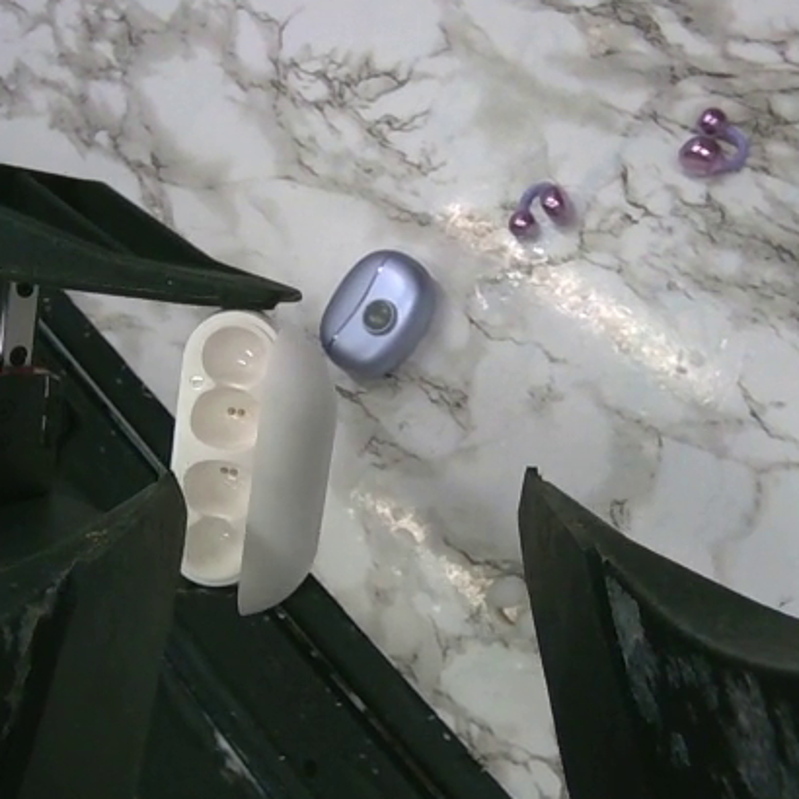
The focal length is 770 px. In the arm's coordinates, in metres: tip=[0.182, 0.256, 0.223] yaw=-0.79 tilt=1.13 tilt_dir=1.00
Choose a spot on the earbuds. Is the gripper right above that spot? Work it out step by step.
Earbuds: at (542, 215)
Going straight down, the gripper lands at: (563, 530)
Error right in the picture: about 0.000 m
Error up in the picture: about 0.148 m
Picture right, in the arm's axes = (cos(yaw), sin(yaw)) = (cos(-0.79), sin(-0.79)) = (0.704, -0.710)
Picture up, in the arm's axes = (-sin(yaw), cos(yaw)) = (0.710, 0.704)
Move = error right * picture right + error up * picture up = 0.000 * (0.704, -0.710) + 0.148 * (0.710, 0.704) = (0.105, 0.104) m
Goal = tip + move = (0.182, 0.256) + (0.105, 0.104) = (0.287, 0.360) m
Length of the move = sqrt(0.105^2 + 0.104^2) = 0.148 m
Lined up (within 0.02 m)? 0.148 >= 0.02, so no
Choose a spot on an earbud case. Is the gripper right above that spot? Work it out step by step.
Earbud case: at (377, 310)
Going straight down, the gripper lands at: (563, 530)
Error right in the picture: about -0.075 m
Error up in the picture: about 0.103 m
Picture right, in the arm's axes = (cos(yaw), sin(yaw)) = (cos(-0.79), sin(-0.79)) = (0.704, -0.710)
Picture up, in the arm's axes = (-sin(yaw), cos(yaw)) = (0.710, 0.704)
Move = error right * picture right + error up * picture up = -0.075 * (0.704, -0.710) + 0.103 * (0.710, 0.704) = (0.020, 0.126) m
Goal = tip + move = (0.182, 0.256) + (0.020, 0.126) = (0.202, 0.382) m
Length of the move = sqrt(0.020^2 + 0.126^2) = 0.128 m
Lined up (within 0.02 m)? 0.128 >= 0.02, so no
